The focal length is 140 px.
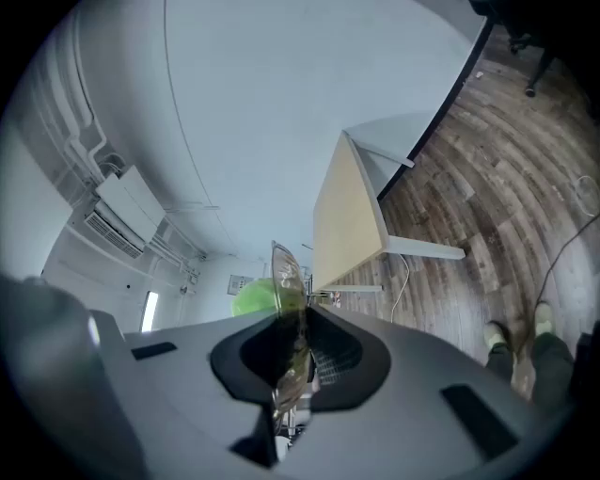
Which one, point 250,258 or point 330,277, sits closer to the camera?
point 330,277

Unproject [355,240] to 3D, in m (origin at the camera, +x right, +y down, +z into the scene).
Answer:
(0.242, 0.002, 0.599)

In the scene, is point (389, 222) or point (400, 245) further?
point (389, 222)

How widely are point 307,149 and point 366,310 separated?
177.6cm

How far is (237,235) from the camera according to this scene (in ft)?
8.30

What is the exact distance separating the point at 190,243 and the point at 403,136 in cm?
379.9

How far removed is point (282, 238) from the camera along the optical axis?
2528 millimetres

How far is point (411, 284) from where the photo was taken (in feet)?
3.09

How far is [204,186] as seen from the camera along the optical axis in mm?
1461

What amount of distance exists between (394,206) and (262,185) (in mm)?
1365

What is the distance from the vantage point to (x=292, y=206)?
1.75 metres

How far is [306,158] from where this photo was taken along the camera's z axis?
3.767 feet

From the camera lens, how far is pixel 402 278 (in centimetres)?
106.0

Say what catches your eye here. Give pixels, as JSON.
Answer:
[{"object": "vegetable", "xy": [250, 296]}]

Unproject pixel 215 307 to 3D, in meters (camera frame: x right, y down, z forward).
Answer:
(-1.946, 1.555, 2.843)

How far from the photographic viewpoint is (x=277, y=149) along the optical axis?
107.9 centimetres

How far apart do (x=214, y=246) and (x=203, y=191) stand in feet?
5.95

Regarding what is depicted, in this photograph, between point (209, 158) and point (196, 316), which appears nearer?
point (209, 158)
